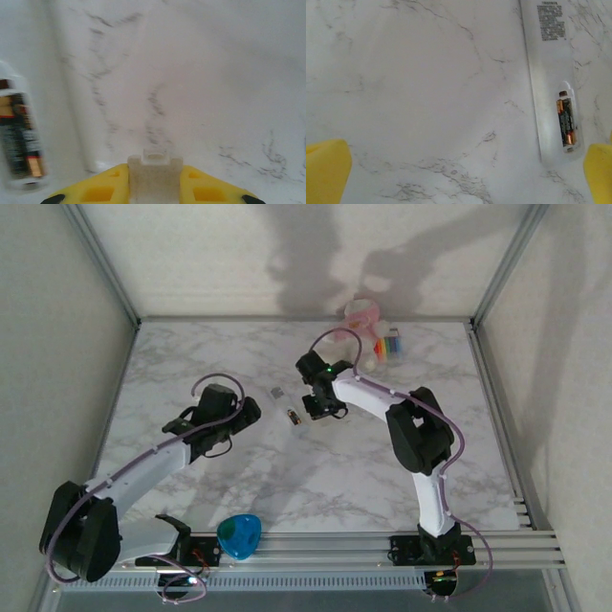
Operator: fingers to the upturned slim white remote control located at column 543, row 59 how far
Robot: 154 millimetres
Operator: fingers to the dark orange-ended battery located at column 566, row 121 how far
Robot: 167 millimetres
